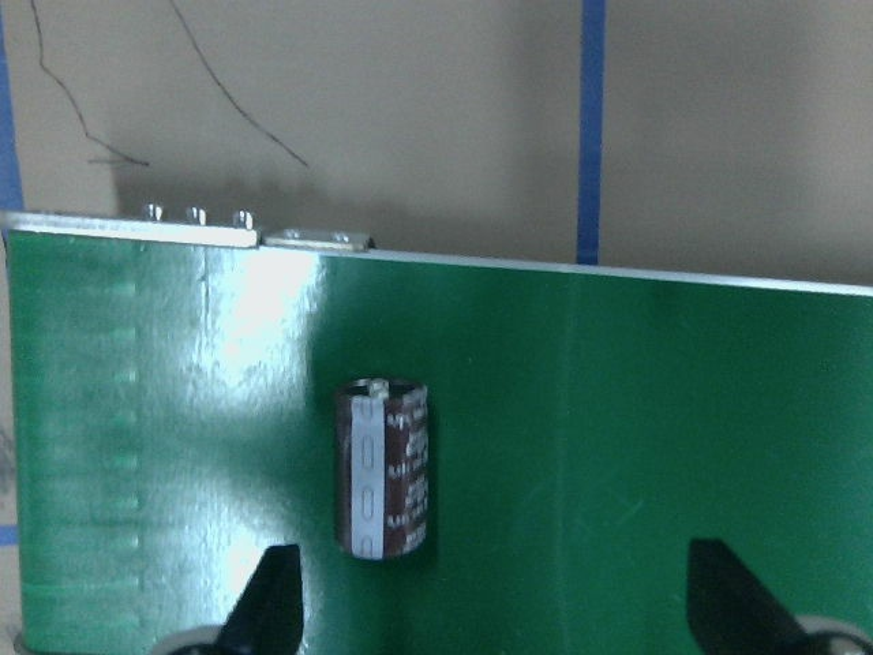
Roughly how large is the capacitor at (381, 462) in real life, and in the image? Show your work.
True size ≈ 6.0 cm
Edges: (381, 378), (381, 558)
Size in the image = 558 − 378 = 180 px
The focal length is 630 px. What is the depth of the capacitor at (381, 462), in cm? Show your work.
Depth = focal length × true size ÷ size in the image = 630 × 6.0 ÷ 180 = 21.0 cm
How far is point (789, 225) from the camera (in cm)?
28.7
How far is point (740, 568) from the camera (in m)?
0.128
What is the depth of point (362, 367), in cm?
21.0
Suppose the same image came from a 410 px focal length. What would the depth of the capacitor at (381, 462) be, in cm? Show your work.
Depth = focal length × true size ÷ size in the image = 410 × 6.0 ÷ 180 = 13.7 cm
